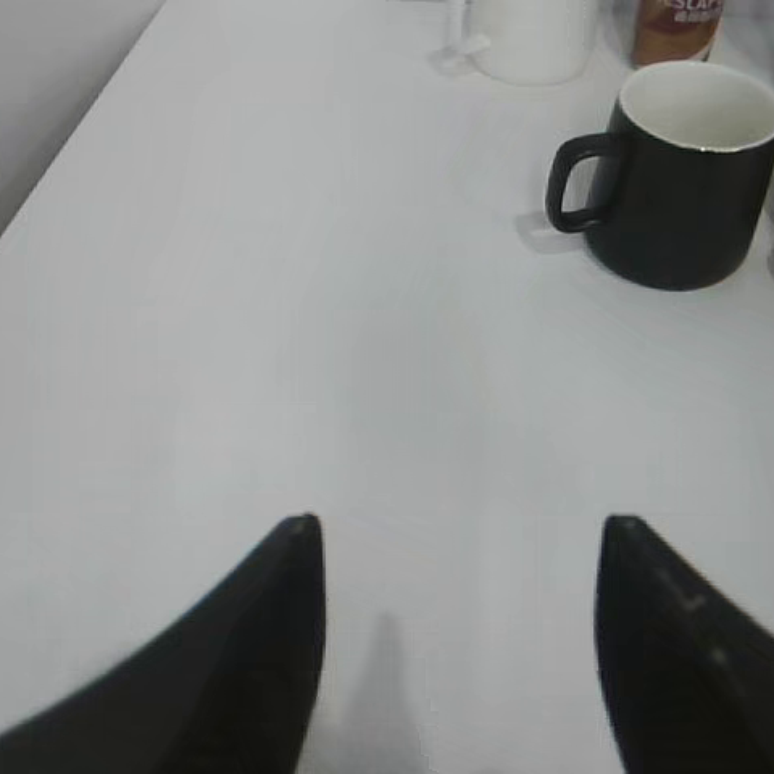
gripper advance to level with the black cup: 11 in
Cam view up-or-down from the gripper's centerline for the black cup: Up
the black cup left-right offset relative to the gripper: 4 in right
